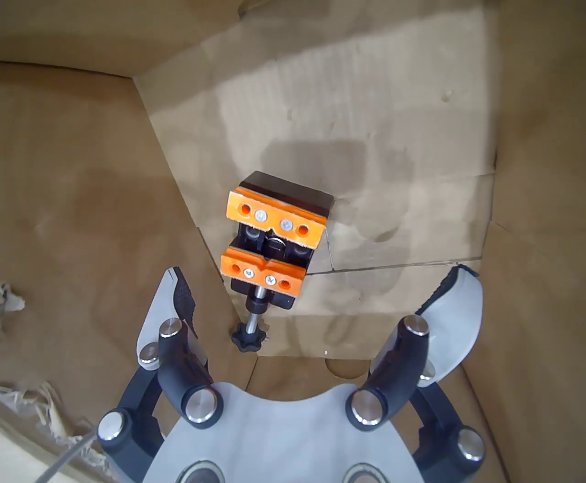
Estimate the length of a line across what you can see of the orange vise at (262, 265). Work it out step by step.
Actual span ≈ 5.6 cm
Edge pixels: (224, 253), (303, 278)
Apparent span = √((303 − 224)² + (278 − 253)²) = 83 px
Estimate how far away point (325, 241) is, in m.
0.183
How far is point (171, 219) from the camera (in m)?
0.165
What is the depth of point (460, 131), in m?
0.126
